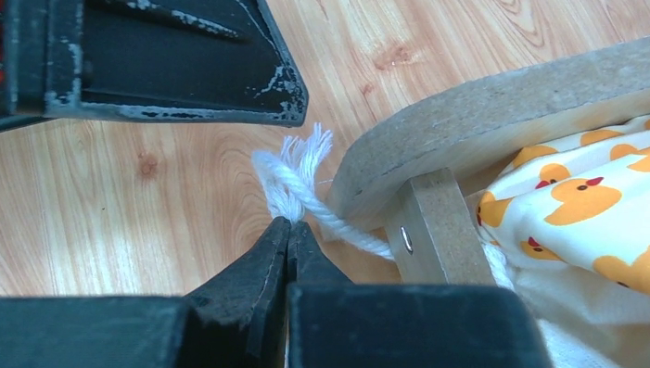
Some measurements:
the surface at 442,247/the surface at 115,184 closer to camera:
surface at 442,247
nearer item, the surface at 79,97 vs the surface at 289,41:
surface at 79,97
estimated depth of the surface at 405,38 (millimetres):
266
